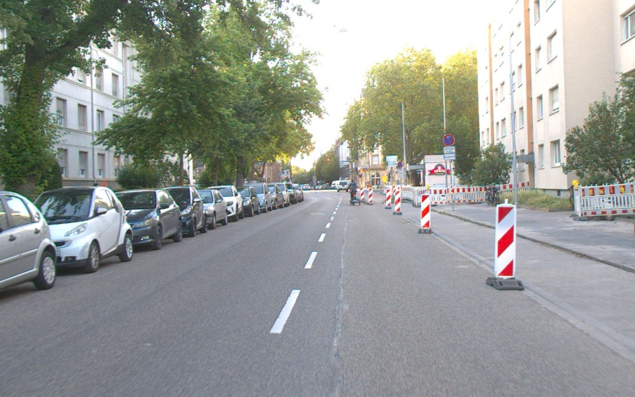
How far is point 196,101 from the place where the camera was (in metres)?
39.7

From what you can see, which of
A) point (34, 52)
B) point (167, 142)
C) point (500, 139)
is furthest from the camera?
point (500, 139)

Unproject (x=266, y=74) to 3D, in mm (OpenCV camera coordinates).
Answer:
(-4139, -9617, 59299)

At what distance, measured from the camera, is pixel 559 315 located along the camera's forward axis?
27.8 ft

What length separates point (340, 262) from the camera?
14608 mm

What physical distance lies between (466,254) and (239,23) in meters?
13.6

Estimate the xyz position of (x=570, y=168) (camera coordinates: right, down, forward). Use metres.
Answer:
(11.37, -1.27, 31.99)

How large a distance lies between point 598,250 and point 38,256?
34.3 ft

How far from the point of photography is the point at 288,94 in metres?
65.6

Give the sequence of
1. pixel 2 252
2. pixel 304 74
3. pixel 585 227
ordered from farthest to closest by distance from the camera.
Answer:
pixel 304 74 > pixel 585 227 > pixel 2 252

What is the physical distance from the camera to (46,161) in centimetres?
2226

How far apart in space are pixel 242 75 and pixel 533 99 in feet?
65.6

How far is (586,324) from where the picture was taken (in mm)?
7904

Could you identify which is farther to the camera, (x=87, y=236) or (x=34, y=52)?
(x=34, y=52)

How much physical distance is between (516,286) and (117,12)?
1680cm

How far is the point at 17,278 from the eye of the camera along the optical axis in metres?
10.5

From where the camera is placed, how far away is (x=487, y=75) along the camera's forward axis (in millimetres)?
67734

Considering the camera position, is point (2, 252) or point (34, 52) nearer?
point (2, 252)

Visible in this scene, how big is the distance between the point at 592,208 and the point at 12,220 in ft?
68.6

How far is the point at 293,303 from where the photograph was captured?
947 centimetres

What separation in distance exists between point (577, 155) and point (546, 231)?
1384cm

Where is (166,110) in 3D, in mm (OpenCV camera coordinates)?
(-7910, -4421, 38789)

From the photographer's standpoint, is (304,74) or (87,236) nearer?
(87,236)
